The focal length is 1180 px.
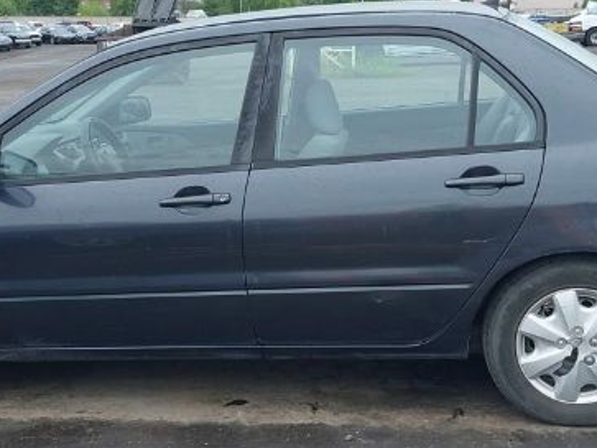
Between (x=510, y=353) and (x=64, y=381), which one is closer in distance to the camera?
(x=510, y=353)

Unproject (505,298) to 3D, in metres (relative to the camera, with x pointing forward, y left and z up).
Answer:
(4.52, -0.79, -0.29)

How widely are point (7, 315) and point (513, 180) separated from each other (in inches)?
81.9

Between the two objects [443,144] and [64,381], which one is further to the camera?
[64,381]

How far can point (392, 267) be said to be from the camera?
4.50 m

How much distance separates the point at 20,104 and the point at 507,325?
7.04 feet

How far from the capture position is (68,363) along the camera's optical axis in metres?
5.60

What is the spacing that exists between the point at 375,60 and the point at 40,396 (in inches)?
81.4

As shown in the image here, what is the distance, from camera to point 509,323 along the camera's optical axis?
453 cm

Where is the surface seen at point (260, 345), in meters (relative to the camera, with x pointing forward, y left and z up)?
(4.67, 0.15, -0.48)

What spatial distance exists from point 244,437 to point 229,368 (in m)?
0.86

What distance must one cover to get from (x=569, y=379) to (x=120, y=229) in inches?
71.7

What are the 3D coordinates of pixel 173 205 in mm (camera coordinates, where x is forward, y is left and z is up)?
(4544, 484, 73)

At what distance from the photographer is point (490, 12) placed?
4.83m

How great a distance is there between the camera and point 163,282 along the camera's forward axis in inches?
181

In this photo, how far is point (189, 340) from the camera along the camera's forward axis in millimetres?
4676

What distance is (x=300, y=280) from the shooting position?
454 cm

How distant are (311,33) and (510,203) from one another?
1.05m

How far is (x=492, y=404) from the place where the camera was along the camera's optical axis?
16.0 feet

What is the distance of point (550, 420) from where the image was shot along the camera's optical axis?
4.60 m
